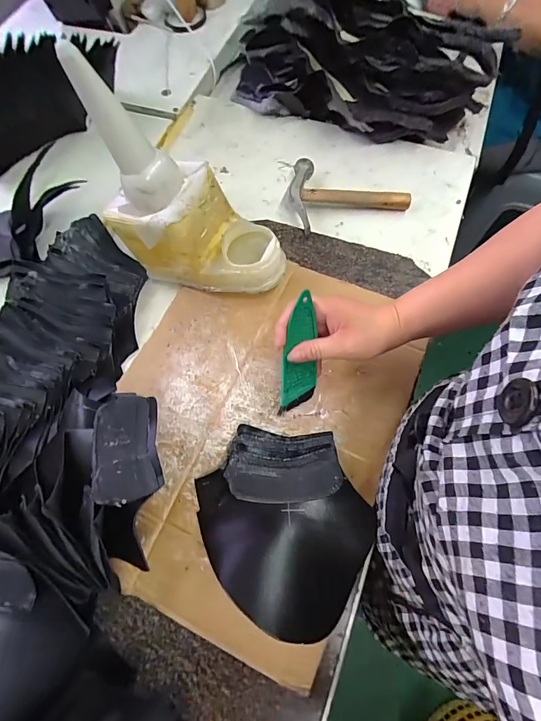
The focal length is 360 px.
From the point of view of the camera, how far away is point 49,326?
0.470 metres

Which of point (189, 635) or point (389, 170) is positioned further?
point (389, 170)

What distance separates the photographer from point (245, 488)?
0.377 meters

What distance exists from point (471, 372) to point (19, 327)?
50.6 cm

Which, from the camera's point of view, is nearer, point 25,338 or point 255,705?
point 255,705

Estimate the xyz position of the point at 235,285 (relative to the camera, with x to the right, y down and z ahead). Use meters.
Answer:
(-0.045, -0.098, 0.472)

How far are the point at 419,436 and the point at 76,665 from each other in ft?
1.269

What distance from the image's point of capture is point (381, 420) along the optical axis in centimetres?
42.9

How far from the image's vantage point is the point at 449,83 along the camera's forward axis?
0.559 meters

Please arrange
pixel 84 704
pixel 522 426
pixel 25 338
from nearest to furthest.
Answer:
1. pixel 522 426
2. pixel 84 704
3. pixel 25 338

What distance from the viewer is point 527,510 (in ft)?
0.574

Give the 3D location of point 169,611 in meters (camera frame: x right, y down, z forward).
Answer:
(-0.105, 0.260, 0.375)

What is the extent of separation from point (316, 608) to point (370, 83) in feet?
2.417

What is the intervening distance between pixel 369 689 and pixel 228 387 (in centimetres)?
107.6

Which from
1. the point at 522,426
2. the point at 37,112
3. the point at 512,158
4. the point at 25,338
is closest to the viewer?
the point at 522,426

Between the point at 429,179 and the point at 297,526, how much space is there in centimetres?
57.1

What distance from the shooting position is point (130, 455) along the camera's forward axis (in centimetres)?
34.2

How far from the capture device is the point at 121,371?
0.500 m

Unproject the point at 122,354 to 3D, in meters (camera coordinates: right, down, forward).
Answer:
(-0.203, -0.008, 0.500)

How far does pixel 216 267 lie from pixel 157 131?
459mm

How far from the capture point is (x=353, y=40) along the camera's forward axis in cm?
56.3

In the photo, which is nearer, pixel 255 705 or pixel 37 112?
pixel 255 705

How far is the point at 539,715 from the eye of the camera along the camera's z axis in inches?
5.43
